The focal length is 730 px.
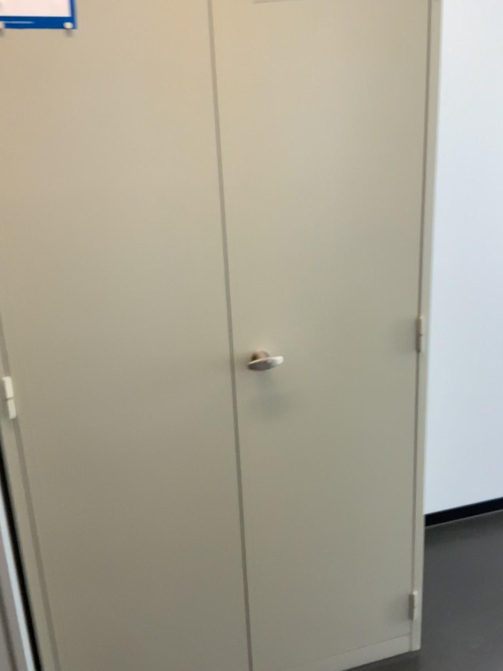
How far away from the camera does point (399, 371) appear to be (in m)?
1.79

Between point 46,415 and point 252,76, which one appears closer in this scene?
point 252,76

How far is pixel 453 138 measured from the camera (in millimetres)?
2177

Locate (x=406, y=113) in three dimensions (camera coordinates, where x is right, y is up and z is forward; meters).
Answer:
(0.34, 0.48, 1.59)

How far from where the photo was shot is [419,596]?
87.6 inches

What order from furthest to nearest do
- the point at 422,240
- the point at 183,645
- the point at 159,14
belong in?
the point at 183,645 → the point at 422,240 → the point at 159,14

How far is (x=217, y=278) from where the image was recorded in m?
1.59

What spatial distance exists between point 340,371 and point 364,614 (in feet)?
2.40

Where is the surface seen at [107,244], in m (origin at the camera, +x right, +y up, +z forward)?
(-0.29, 0.18, 1.50)

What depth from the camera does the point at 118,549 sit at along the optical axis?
5.66 feet

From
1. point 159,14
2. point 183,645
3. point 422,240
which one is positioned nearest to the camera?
point 159,14

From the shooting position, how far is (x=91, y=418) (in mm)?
1603

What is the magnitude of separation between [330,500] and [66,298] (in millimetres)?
832

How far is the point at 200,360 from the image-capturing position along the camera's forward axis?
1.64 metres

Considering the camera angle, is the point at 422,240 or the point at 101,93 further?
the point at 422,240

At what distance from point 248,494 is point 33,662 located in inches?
24.9

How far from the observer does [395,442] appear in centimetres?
185

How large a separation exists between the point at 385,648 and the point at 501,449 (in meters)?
0.91

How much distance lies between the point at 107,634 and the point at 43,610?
7.0 inches

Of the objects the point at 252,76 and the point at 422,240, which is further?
the point at 422,240

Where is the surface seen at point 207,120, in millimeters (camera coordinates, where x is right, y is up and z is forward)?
(-88, 430, 1475)

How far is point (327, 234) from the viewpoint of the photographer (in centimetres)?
163

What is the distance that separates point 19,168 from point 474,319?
158cm
